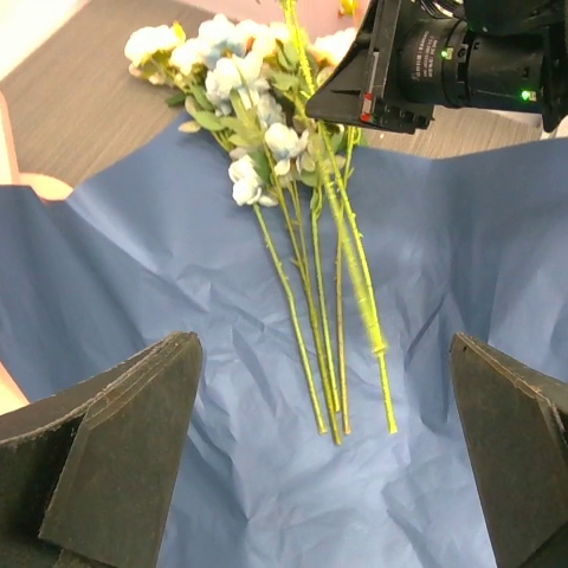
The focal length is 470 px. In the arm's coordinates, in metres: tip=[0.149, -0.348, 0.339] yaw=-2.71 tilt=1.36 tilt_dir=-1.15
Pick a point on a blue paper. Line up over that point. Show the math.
Blue paper: at (484, 241)
Spot straight below the gripper: (317, 465)
Offset right in the image ≈ 0.159 m
Offset up in the image ≈ 0.193 m
Image right, in the arm's axes = (cos(yaw), sin(yaw)) = (cos(-2.71), sin(-2.71)) = (-0.908, -0.418)
Image up, in the arm's axes = (-sin(yaw), cos(yaw)) = (0.418, -0.908)
Move = offset right × image right + offset up × image up = 0.159 × (-0.908, -0.418) + 0.193 × (0.418, -0.908) = (-0.064, -0.242) m
Target = tip + move = (0.149, -0.348) + (-0.064, -0.242) = (0.085, -0.590) m
Length of the move = √((-0.064)² + (-0.242)²) = 0.250 m
Lined up before the move (within 0.02 m)? 0.250 ≥ 0.02, so no
